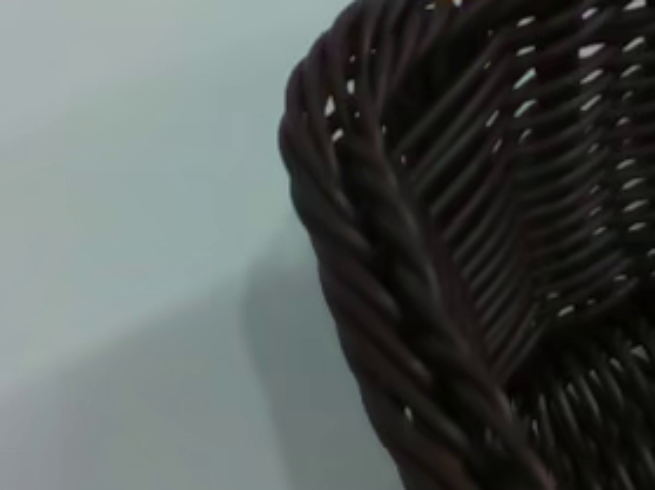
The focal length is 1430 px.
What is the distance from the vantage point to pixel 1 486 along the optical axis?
417 mm

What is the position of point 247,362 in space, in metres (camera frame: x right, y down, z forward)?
(-0.024, 0.035, 0.432)

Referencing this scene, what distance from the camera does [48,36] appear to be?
0.507 metres

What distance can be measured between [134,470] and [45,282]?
0.073m

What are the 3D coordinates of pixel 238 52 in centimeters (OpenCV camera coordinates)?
(-3.1, -6.7, 49.3)

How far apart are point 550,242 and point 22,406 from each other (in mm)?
164

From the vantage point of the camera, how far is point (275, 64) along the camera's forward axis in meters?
0.488

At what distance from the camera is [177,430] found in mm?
422

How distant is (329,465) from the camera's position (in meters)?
0.413

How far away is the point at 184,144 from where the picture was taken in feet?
1.558

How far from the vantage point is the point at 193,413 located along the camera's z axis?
42.4cm

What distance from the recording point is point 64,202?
1.534ft

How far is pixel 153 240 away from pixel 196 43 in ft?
0.263

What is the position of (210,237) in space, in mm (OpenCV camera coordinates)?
(-37, -2, 455)

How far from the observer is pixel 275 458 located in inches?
16.34
